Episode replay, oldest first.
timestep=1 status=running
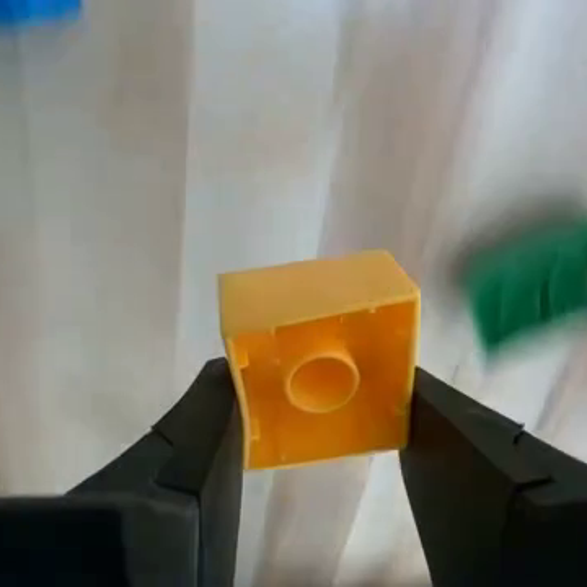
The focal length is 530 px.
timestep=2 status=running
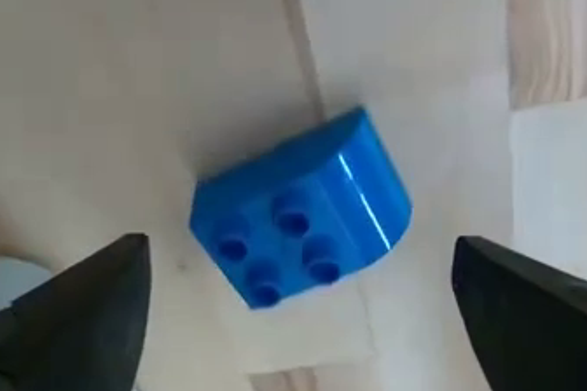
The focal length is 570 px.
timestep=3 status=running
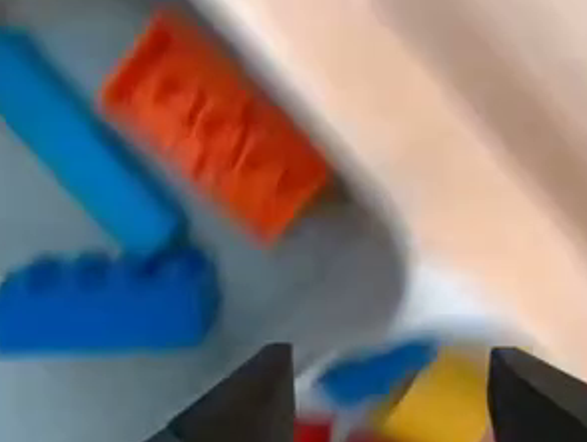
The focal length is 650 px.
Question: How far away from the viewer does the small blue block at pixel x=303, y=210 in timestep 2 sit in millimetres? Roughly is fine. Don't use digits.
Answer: one hundred twenty-eight millimetres

